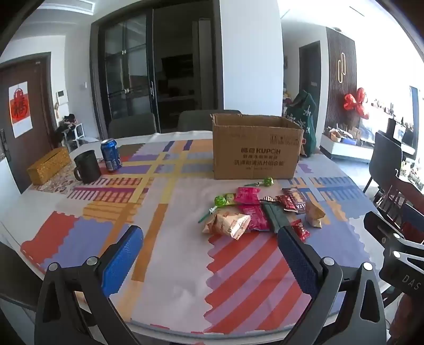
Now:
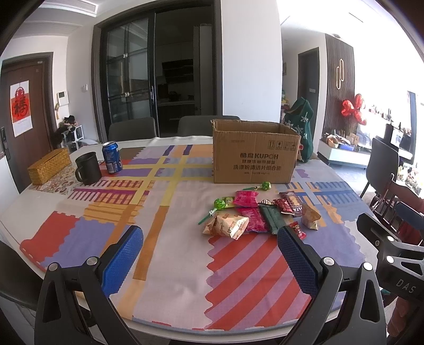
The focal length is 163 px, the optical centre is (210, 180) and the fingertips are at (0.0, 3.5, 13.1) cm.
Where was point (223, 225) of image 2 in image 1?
[224, 224]
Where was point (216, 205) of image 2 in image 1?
[216, 202]
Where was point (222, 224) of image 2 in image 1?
[222, 223]
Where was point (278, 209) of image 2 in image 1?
[281, 206]
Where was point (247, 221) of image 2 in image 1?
[249, 220]
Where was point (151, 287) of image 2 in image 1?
[149, 288]
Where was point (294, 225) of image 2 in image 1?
[297, 223]
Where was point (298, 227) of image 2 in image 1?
[301, 225]
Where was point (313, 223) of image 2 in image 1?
[317, 221]
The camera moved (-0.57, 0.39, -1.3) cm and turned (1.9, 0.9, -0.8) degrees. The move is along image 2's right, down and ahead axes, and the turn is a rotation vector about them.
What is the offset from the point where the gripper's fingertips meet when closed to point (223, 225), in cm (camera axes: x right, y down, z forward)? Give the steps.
Match in image 1: (224, 224)
Lens distortion: small
With the camera's turn undone = (224, 224) rotated by (-1.9, -0.9, 0.8) degrees = (221, 230)
Shift in y = 230 - 225 = 5 px, too small to triangulate
Depth by eye: about 27.1 cm
Right of the camera: about 2.3 cm
Down from the camera: about 7.8 cm
Offset = (right, down, depth) - fingertips = (2.3, 7.8, 27.1) - (0.0, 3.5, 13.1) = (2.3, 4.3, 14.0) cm
If I closed now, would that point be between the fingertips? no
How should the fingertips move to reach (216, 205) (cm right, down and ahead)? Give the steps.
Match in image 1: (216, 202)
Lens distortion: small
With the camera's turn undone = (216, 202) rotated by (-1.9, -0.9, 0.8) degrees = (213, 208)
Shift in x = 213 - 216 = -3 px, too small to triangulate
Depth by eye: about 35.4 cm
Right of the camera = (x - centre x) * depth / focal length = (216 - 210) * 35.4 / 163 = 1.3 cm
Down from the camera = (y - centre y) * depth / focal length = (205 - 180) * 35.4 / 163 = 5.4 cm
Offset = (right, down, depth) - fingertips = (1.3, 5.4, 35.4) - (0.0, 3.5, 13.1) = (1.3, 1.9, 22.3) cm
If I closed now, would that point be between the fingertips? no
